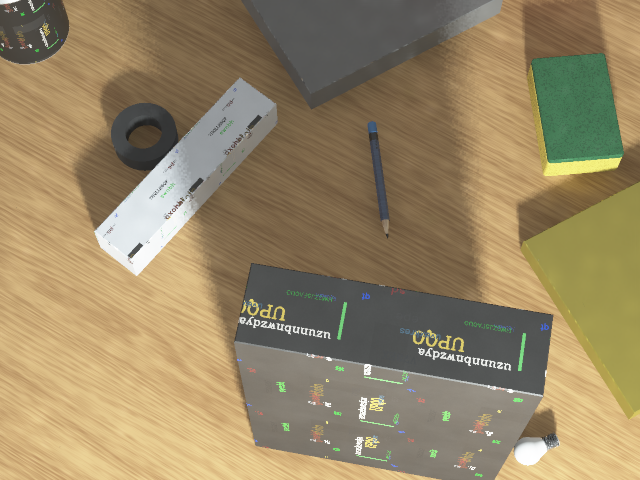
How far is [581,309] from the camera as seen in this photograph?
1.09 m

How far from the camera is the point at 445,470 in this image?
3.362 ft

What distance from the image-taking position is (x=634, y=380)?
1066mm

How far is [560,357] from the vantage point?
109.6cm

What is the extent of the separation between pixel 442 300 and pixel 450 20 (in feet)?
1.42

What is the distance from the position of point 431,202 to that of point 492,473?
256mm

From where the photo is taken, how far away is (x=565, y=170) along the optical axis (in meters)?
1.15

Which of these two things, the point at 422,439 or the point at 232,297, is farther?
the point at 232,297

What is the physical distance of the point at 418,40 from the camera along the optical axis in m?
1.18

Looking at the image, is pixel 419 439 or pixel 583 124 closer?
pixel 419 439

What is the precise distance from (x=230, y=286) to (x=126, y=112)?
7.15 inches

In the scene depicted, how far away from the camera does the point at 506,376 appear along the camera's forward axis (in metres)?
0.80

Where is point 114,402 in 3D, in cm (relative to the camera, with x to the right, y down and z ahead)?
(-16.8, 13.3, 108.2)

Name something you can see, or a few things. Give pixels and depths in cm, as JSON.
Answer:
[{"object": "box", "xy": [387, 373], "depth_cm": 81.1}, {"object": "pencil", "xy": [379, 176], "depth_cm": 114.9}]

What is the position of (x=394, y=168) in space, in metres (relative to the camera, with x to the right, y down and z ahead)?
(0.065, -0.062, 1.160)

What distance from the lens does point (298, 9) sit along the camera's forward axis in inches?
46.62

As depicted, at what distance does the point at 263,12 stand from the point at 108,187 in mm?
208

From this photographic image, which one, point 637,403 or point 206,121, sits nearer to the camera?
point 637,403
